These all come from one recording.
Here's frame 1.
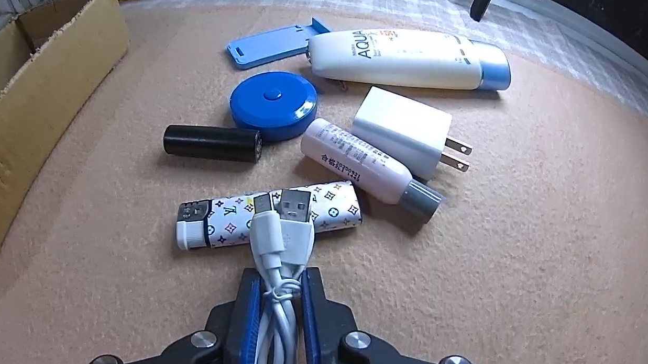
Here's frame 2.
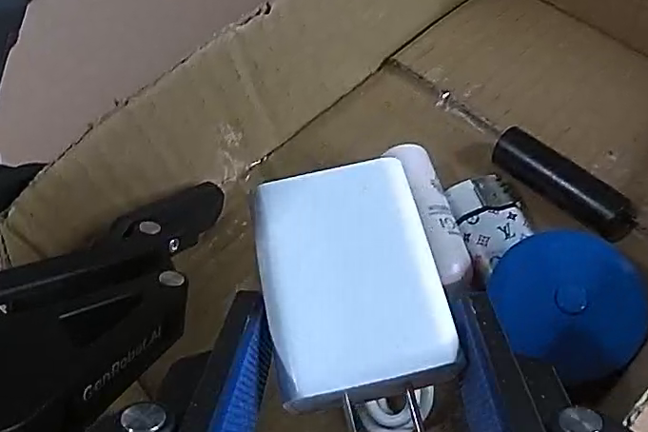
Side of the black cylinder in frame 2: right.
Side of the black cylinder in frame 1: left.
